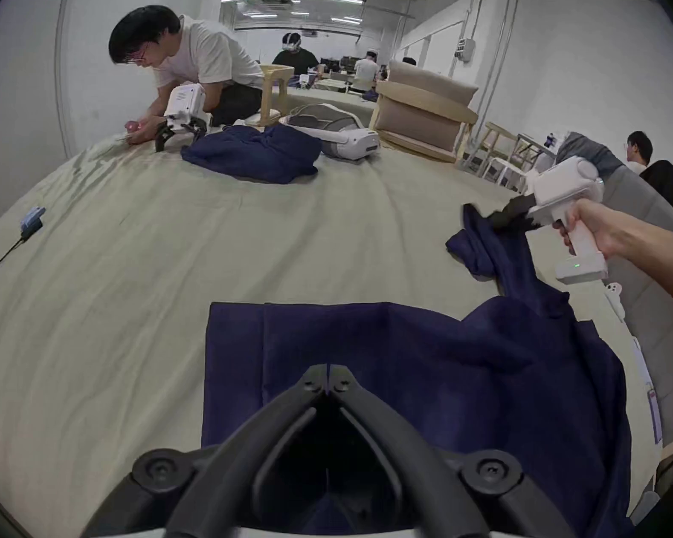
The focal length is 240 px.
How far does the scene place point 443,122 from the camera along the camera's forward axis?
0.952m

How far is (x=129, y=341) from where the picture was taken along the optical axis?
17.1cm

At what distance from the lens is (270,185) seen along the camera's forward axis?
1.359ft

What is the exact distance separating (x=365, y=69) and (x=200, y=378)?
15.699 ft

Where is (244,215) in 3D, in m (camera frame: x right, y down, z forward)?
(-0.137, -0.080, 0.338)

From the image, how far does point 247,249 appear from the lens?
0.287 meters

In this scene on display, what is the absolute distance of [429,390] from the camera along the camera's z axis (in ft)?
0.574

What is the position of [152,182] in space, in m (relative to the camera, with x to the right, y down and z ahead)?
(-0.371, -0.177, 0.379)

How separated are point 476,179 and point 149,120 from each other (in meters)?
1.186

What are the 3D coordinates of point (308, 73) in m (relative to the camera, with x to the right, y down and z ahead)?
(-0.304, -2.281, 2.210)

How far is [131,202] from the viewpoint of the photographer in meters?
0.324

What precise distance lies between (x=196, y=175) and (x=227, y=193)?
0.117m

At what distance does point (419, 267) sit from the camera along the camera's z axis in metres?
0.322

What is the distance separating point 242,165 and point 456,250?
1.352 feet

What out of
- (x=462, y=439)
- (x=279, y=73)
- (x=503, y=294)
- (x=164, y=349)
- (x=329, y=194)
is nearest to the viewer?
(x=462, y=439)

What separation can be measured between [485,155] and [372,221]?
2.740 m

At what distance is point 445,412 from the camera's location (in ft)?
0.535

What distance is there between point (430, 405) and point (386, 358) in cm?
5.5

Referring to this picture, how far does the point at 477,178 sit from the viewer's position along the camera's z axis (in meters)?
0.792

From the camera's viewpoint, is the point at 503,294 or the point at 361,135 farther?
the point at 361,135

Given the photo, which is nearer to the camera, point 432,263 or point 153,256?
point 153,256

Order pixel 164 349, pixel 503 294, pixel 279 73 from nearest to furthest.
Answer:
pixel 164 349, pixel 503 294, pixel 279 73

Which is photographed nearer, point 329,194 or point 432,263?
point 432,263
